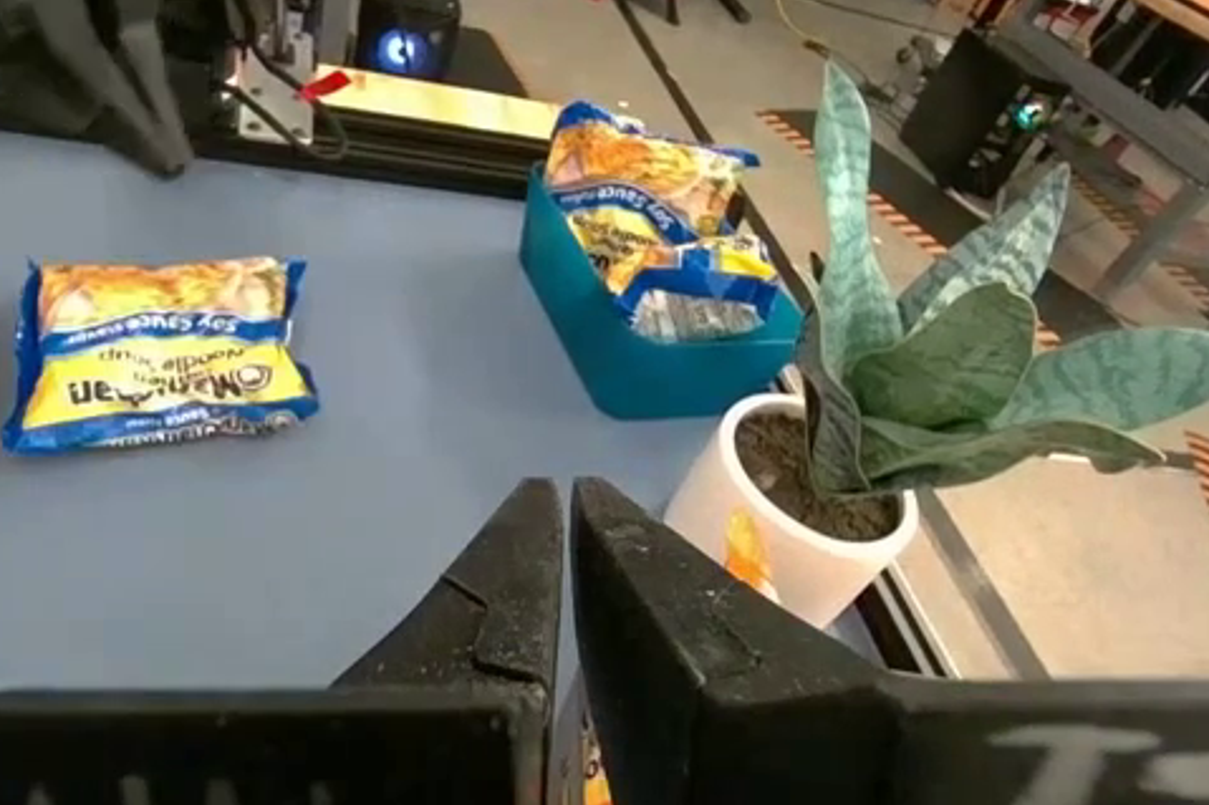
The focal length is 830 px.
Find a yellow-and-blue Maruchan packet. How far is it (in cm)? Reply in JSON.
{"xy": [160, 352], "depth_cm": 38.8}
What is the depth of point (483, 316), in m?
0.520
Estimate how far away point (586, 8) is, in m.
3.652
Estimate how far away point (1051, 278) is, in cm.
272.8
